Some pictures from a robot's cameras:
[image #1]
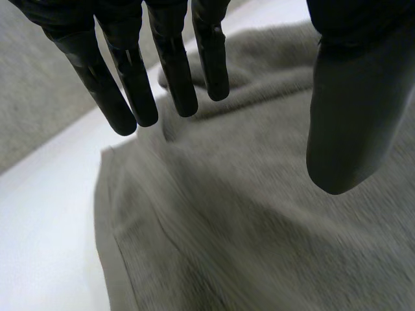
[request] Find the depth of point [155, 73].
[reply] around 27 inches
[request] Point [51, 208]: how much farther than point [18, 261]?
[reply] around 2 inches
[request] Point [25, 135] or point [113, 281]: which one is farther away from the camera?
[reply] point [25, 135]
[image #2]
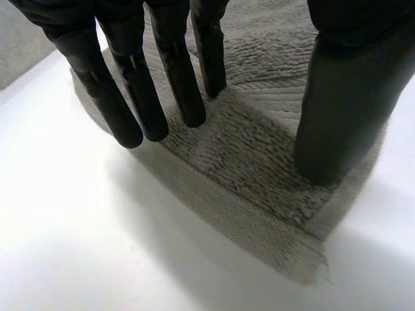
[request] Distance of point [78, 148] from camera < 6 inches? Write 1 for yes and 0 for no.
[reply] 0
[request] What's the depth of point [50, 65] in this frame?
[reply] around 20 inches
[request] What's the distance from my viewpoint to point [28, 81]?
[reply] around 20 inches
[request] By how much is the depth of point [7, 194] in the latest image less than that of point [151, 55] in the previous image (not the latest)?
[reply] 21 inches
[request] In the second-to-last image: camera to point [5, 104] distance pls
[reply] around 22 inches
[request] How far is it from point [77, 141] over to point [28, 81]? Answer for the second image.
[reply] around 15 inches
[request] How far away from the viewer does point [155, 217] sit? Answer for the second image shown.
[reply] around 5 inches
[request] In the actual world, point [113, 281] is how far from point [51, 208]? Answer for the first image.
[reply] around 8 inches
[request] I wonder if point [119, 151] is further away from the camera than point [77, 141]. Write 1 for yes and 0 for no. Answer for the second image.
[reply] 0
